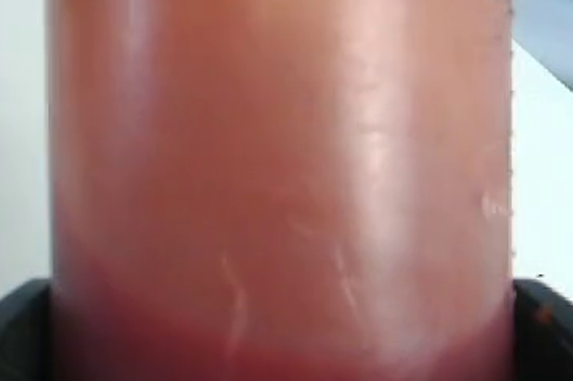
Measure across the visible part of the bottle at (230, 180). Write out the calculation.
Actual span: about 5.8 cm
Edges: (52, 182), (509, 179)
Span in pixels = sqrt((509 - 52)^2 + (182 - 179)^2) = 457 px
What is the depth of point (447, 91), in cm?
9.3
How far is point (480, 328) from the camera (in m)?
0.096
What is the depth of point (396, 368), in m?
0.089
